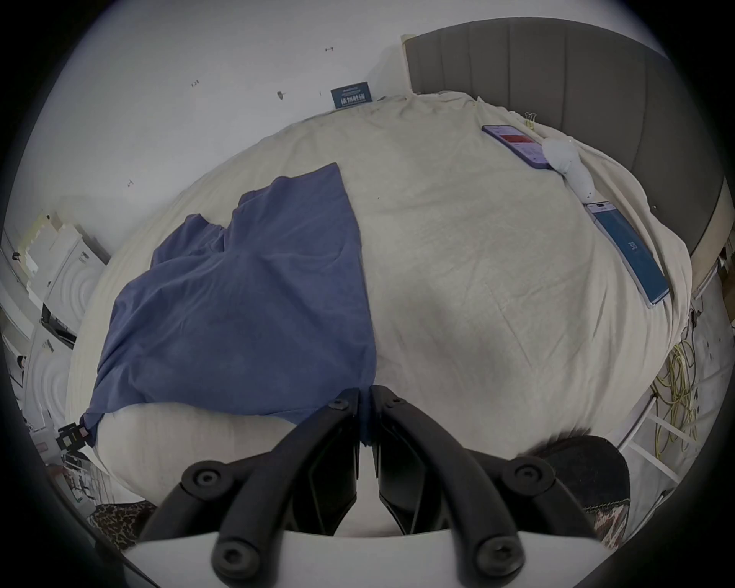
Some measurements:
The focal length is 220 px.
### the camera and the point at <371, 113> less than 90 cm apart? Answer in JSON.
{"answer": true}

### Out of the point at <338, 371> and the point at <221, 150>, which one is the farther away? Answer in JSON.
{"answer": "point at <221, 150>"}

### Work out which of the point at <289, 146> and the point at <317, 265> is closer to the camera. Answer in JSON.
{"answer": "point at <317, 265>"}

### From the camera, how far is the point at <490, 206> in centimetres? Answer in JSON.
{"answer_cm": 19.4}

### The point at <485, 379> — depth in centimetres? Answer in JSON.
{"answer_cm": 12.0}

